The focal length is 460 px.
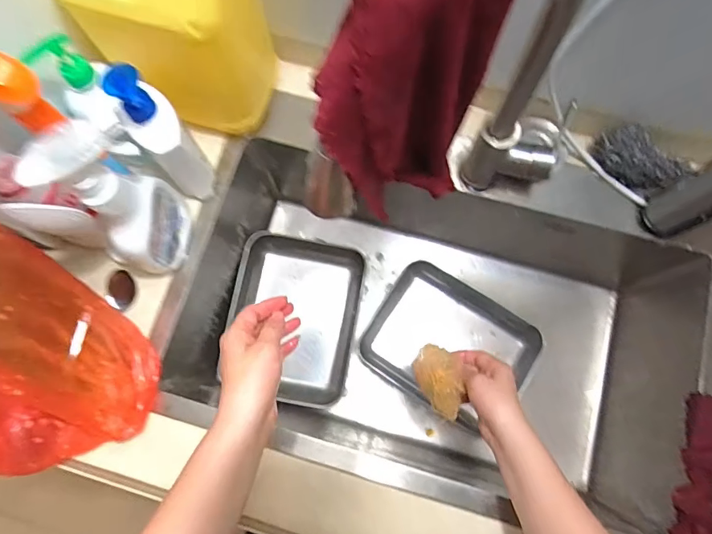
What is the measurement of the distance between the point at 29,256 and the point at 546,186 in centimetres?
59.0

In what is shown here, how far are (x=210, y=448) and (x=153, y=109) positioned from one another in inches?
13.14

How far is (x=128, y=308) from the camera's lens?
1.862 ft

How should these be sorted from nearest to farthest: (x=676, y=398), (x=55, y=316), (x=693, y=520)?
(x=55, y=316), (x=693, y=520), (x=676, y=398)

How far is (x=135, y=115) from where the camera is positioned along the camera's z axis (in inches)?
18.02

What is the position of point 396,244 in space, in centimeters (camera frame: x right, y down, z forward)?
(7.1, -4.0, 80.6)

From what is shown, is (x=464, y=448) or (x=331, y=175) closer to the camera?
(x=331, y=175)

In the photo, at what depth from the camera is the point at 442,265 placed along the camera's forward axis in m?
0.81

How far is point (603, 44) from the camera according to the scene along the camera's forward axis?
53.6 centimetres

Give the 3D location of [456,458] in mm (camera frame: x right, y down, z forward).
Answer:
(153, 289, 694)

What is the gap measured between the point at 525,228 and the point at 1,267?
622mm

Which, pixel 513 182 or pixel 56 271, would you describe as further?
pixel 513 182

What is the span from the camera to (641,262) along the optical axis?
64.9 centimetres

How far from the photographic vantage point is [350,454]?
1.812 feet

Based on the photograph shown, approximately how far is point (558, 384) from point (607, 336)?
11.7 centimetres

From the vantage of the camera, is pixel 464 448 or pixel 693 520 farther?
pixel 464 448

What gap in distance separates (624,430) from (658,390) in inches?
3.42

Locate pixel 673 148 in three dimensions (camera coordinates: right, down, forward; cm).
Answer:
(39.5, -14.7, 57.0)

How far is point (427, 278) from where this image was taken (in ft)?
2.51

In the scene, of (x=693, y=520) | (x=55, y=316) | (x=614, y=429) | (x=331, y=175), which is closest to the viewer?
(x=331, y=175)

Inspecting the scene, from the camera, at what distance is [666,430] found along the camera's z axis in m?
0.58

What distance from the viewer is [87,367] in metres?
0.48

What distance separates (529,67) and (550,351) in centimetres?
50.3
